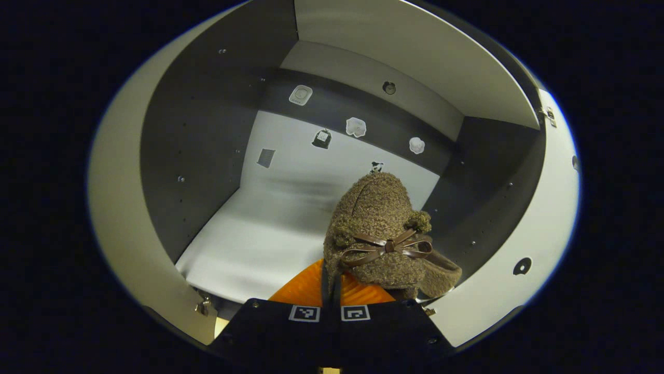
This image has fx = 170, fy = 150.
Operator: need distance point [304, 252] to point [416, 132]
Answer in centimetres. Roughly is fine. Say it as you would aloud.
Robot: thirty-eight centimetres
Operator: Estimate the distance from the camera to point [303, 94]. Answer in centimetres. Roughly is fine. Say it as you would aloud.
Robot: twenty-nine centimetres
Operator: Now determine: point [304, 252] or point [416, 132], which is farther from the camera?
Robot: point [416, 132]
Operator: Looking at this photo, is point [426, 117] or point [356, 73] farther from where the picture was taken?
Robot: point [426, 117]
